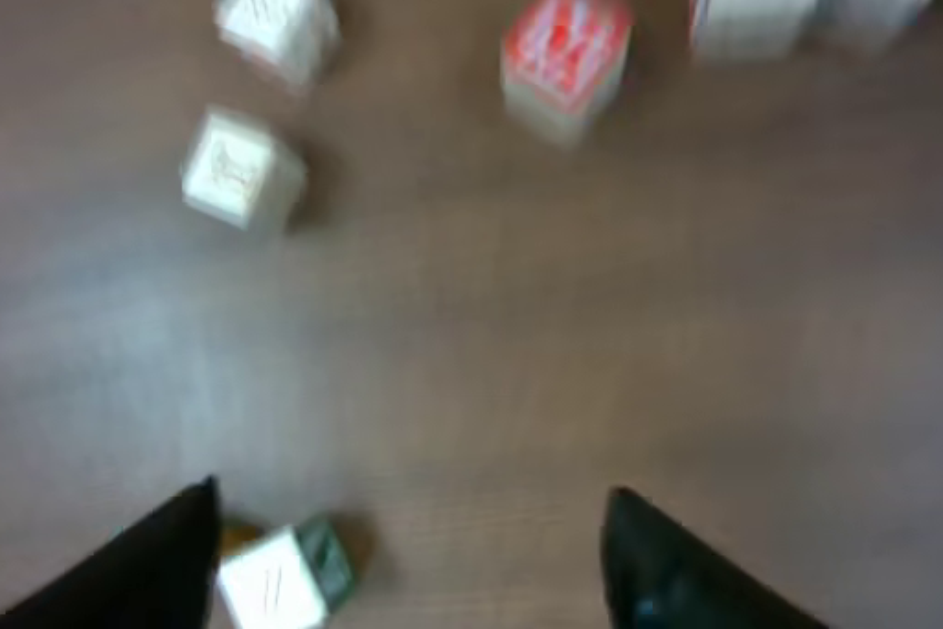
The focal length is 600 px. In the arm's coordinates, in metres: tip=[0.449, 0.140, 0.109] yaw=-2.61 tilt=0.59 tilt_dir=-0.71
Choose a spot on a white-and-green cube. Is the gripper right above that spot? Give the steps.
White-and-green cube: at (280, 578)
Where the gripper would land: (484, 435)
Gap right in the picture: about -0.064 m
Gap up in the picture: about -0.045 m
Picture right, in the arm's axes = (cos(yaw), sin(yaw)) = (cos(-2.61), sin(-2.61)) = (-0.862, -0.507)
Picture up, in the arm's axes = (-sin(yaw), cos(yaw)) = (0.507, -0.862)
Move = gap right * picture right + gap up * picture up = -0.064 * (-0.862, -0.507) + (-0.045) * (0.507, -0.862) = (0.032, 0.071) m
Goal = tip + move = (0.449, 0.140) + (0.032, 0.071) = (0.481, 0.211) m
Length of the move = sqrt(0.032^2 + 0.071^2) = 0.078 m
Lined up (within 0.02 m)? 0.078 >= 0.02, so no
